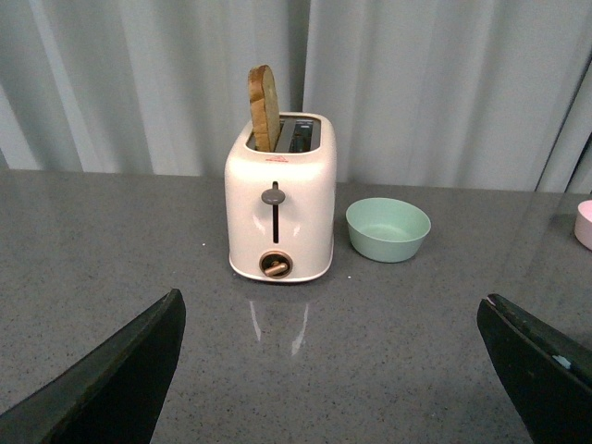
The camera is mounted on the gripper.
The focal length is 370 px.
**The pink bowl located at (583, 230) doesn't move. Which way, right or left, does the cream rounded two-slot toaster need to travel in the image to reach it?**
Right.

**Imagine the robot picked up the cream rounded two-slot toaster and placed it at the pink bowl located at (583, 230). Would it have moved the object closer to the camera or farther from the camera?**
Farther.

**quick one: does the mint-green bowl located at (389, 228) move right or left to get to the pink bowl located at (583, 230)?**
Right.

**Is the cream rounded two-slot toaster a place that the mint-green bowl located at (389, 228) reaches by moving closer to the camera or farther from the camera?**
Closer.

**Suppose the fingers open to 300 millimeters. Is the cream rounded two-slot toaster narrow enough to slip between them?**
Yes.

**With the gripper camera view in mind, would the mint-green bowl located at (389, 228) be narrower than 210 millimeters?**
Yes.

